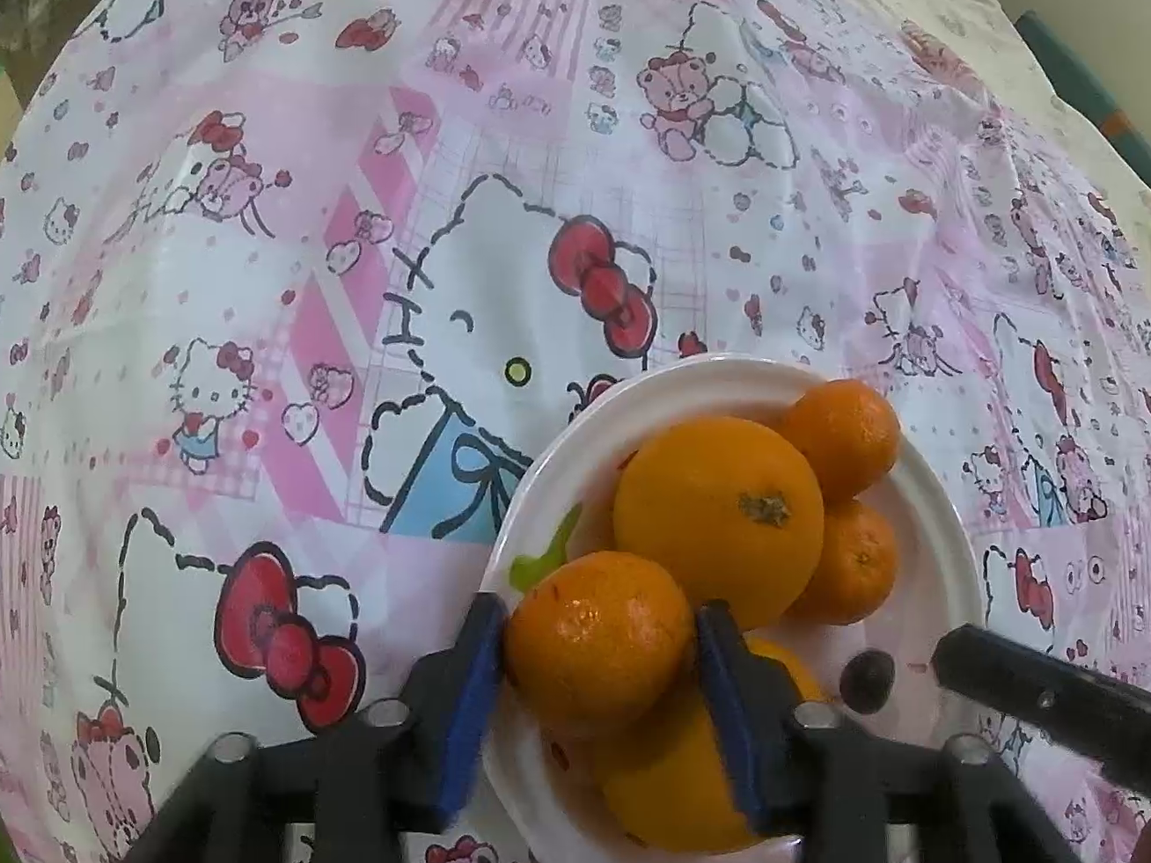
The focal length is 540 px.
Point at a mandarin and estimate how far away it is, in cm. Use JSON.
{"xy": [600, 637], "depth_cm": 10.3}
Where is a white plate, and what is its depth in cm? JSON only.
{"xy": [943, 518], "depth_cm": 19.1}
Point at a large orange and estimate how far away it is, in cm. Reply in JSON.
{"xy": [719, 509], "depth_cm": 13.2}
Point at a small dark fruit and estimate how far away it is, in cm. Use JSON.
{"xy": [870, 678], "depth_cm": 16.4}
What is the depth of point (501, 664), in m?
0.113
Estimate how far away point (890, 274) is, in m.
0.238
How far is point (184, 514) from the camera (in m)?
0.104
